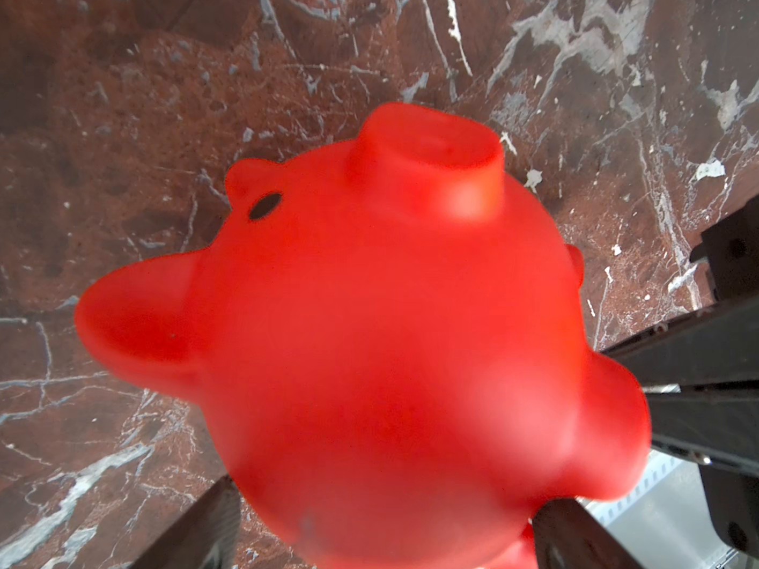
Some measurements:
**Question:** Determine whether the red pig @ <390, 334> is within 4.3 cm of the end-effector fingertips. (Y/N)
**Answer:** N

